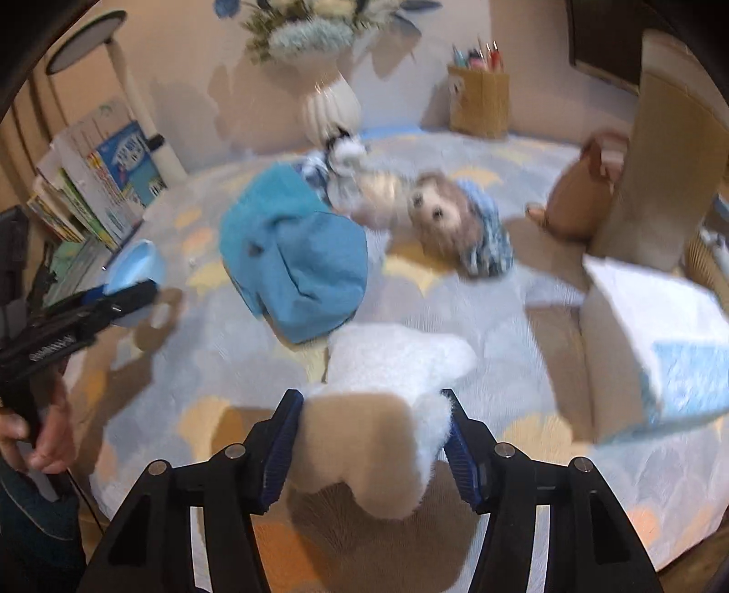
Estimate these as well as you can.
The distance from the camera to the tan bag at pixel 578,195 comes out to 14.7 centimeters.
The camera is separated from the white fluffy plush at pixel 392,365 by 11.4 centimeters.
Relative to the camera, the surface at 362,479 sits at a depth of 8.9 centimeters.
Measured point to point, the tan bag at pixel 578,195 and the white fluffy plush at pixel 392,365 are 18.6 centimeters apart.
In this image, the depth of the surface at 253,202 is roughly 20.0 centimeters.
